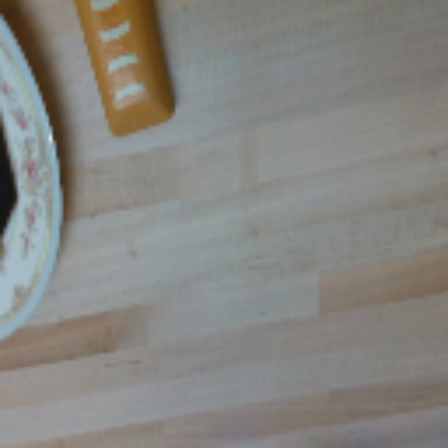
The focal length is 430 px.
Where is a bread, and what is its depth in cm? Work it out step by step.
Position in the image: (127, 68)
Edges: (97, 68), (161, 51)
Size in pixels = √((161 − 97)² + (68 − 51)²) = 66 px
True size ≈ 4.7 cm
Depth = focal length × true size / size in pixels = 430 × 4.7 / 66 = 30.6 cm
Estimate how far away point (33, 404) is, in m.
0.451
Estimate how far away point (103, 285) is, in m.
0.403
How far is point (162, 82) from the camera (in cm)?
32.7
